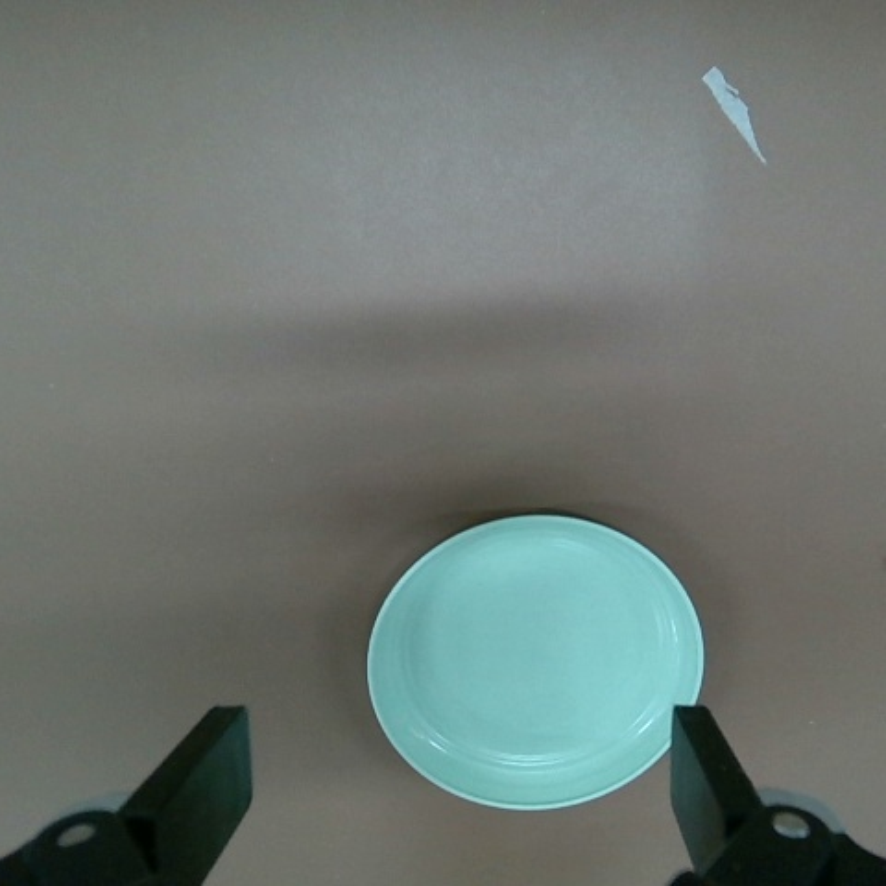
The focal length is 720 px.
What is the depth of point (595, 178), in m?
0.370
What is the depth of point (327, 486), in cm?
40.8
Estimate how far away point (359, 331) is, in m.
0.386
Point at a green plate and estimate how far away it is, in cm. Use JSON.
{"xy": [536, 645], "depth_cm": 43.6}
